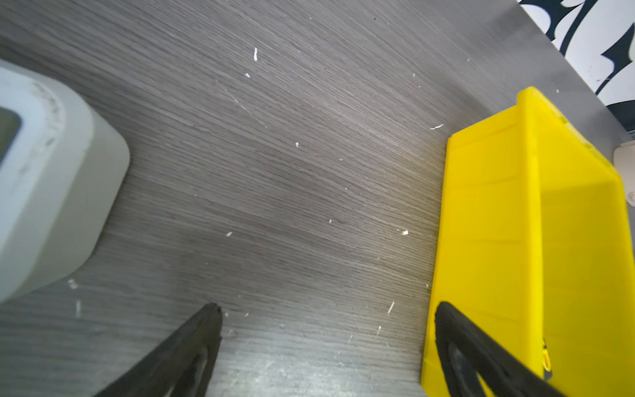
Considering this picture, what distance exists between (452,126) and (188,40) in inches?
9.78

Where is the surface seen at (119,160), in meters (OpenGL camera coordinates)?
(-0.092, 0.015, -0.103)

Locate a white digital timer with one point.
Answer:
(41, 192)

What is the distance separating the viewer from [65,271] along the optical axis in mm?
92

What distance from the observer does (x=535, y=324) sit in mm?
121

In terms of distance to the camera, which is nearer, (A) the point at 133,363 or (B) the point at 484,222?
(A) the point at 133,363

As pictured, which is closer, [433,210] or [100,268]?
[100,268]

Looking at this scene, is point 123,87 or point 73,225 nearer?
point 73,225

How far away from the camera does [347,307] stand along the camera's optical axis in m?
0.154

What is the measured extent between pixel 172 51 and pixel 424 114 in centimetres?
21.4

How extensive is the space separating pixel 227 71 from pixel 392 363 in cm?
22.3

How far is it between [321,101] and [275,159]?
0.199 ft

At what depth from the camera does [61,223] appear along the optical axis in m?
0.078

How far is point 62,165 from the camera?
74 millimetres

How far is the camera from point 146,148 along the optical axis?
11.9cm

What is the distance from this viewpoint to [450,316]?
0.085 m

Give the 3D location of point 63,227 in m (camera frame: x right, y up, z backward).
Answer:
(-0.091, -0.011, -0.079)

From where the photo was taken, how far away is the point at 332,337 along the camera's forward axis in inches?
5.76
